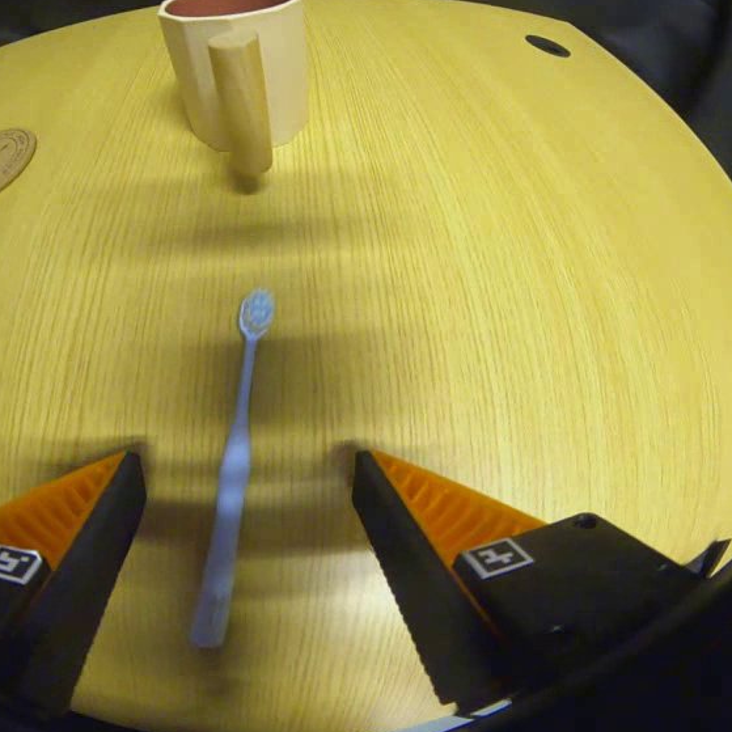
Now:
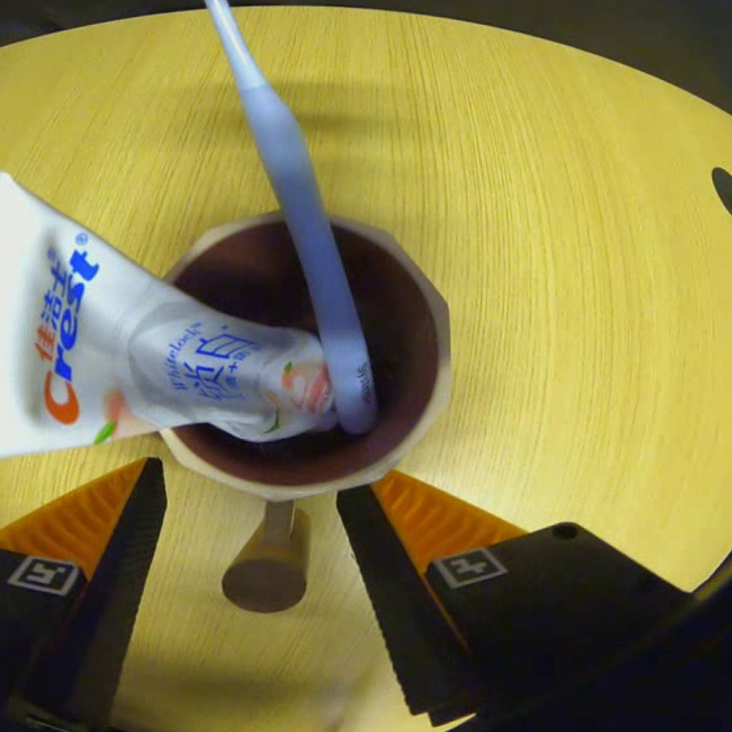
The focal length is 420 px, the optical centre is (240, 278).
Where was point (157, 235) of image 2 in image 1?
[130, 93]
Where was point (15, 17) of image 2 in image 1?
[6, 23]
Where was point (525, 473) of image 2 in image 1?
[417, 152]
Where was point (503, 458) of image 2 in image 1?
[393, 145]
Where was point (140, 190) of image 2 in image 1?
[116, 81]
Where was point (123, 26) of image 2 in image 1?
[87, 25]
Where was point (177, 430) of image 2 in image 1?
moved
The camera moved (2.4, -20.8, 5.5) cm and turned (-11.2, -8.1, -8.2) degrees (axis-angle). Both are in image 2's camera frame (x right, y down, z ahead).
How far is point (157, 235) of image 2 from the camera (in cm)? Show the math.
In image 1: (130, 93)
Lens distortion: too large to triangulate
Depth ≈ 21.5 cm
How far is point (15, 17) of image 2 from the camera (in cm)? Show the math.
In image 1: (6, 23)
Lens distortion: too large to triangulate
Depth ≈ 29.1 cm
